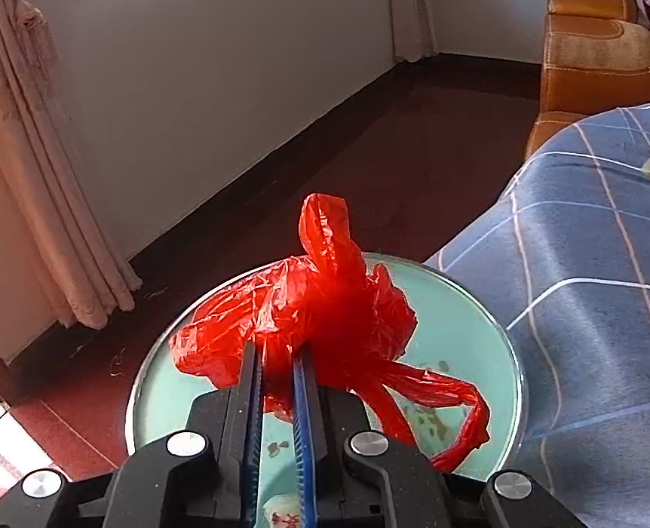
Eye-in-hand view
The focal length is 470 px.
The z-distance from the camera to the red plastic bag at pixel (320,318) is 117 mm.
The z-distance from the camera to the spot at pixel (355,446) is 77 mm.
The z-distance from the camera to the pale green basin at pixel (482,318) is 272 mm.
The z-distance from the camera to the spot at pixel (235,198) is 1537 mm.
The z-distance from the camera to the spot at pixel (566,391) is 253 mm.
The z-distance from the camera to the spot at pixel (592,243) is 293 mm.
